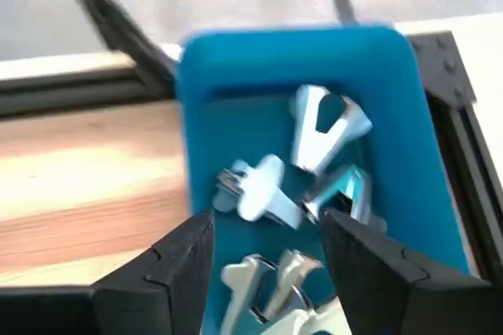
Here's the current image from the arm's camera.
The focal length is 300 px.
The vertical component of the blue tray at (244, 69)'s offset from the gripper axis, in the wrist image, is 4.8cm up.
The blue tray lies at roughly 18.1cm from the camera.
